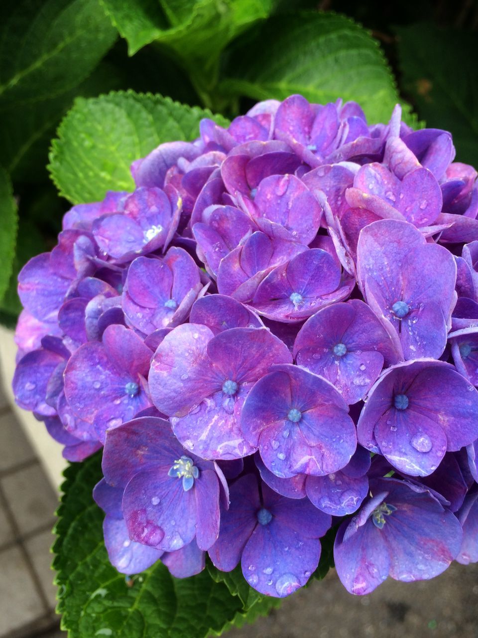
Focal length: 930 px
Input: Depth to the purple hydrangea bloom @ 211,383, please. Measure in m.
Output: 0.291 m
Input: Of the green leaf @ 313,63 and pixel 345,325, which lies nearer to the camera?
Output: Pixel 345,325
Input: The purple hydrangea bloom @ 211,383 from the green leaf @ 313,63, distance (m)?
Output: 0.247 m
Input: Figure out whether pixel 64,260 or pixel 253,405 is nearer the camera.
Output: Pixel 253,405
